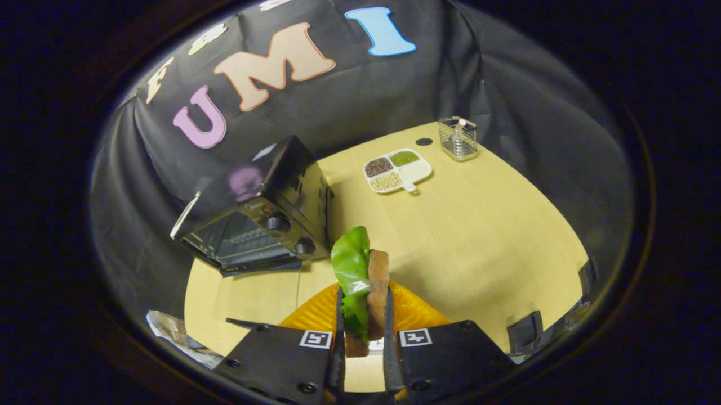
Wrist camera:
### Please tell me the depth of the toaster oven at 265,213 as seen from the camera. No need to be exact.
roughly 22cm

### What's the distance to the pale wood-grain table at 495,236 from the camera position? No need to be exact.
roughly 25cm

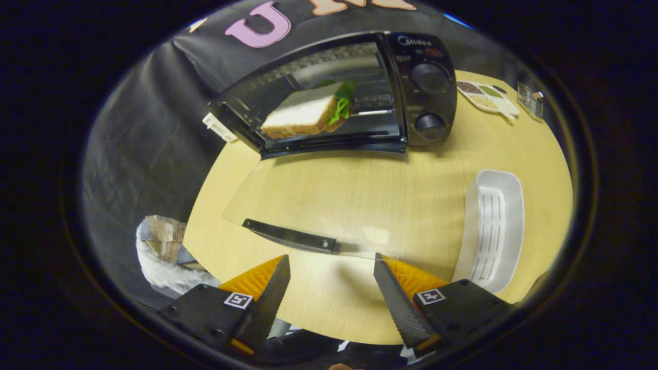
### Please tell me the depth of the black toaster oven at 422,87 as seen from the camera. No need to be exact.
roughly 11cm

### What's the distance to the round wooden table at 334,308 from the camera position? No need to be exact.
roughly 16cm

